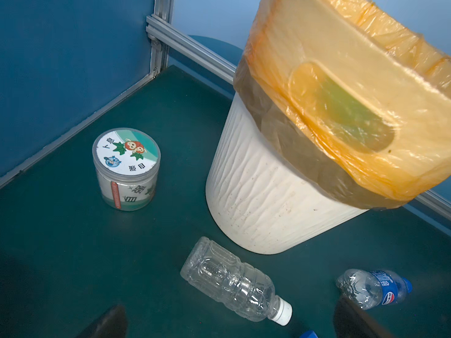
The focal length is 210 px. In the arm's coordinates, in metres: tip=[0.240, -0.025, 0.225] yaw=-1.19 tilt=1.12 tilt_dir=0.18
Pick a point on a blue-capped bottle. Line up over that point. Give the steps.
Blue-capped bottle: pixel (373, 288)
Spot straight below the gripper: (161, 329)
Error right in the picture ≈ 0.325 m
Error up in the picture ≈ 0.055 m
Picture right, in the arm's axes = (cos(yaw), sin(yaw)) = (cos(-1.19), sin(-1.19)) = (0.372, -0.928)
Picture up, in the arm's axes = (-sin(yaw), cos(yaw)) = (0.928, 0.372)
Move = error right × picture right + error up × picture up = 0.325 × (0.372, -0.928) + 0.055 × (0.928, 0.372) = (0.172, -0.281) m
New position = tip + move = (0.240, -0.025) + (0.172, -0.281) = (0.412, -0.306) m
Distance to move = √(0.172² + (-0.281)²) = 0.329 m
Lined up to begin with (within 0.02 m)? 0.329 ≥ 0.02, so no
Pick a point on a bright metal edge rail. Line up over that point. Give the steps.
Bright metal edge rail: pixel (41, 155)
Spot straight below the gripper: (161, 329)
Error right in the picture ≈ -0.226 m
Error up in the picture ≈ 0.220 m
Picture right, in the arm's axes = (cos(yaw), sin(yaw)) = (cos(-1.19), sin(-1.19)) = (0.372, -0.928)
Picture up, in the arm's axes = (-sin(yaw), cos(yaw)) = (0.928, 0.372)
Move = error right × picture right + error up × picture up = -0.226 × (0.372, -0.928) + 0.220 × (0.928, 0.372) = (0.120, 0.292) m
New position = tip + move = (0.240, -0.025) + (0.120, 0.292) = (0.360, 0.267) m
Distance to move = √(0.120² + 0.292²) = 0.316 m
Lined up to begin with (within 0.02 m)? 0.316 ≥ 0.02, so no
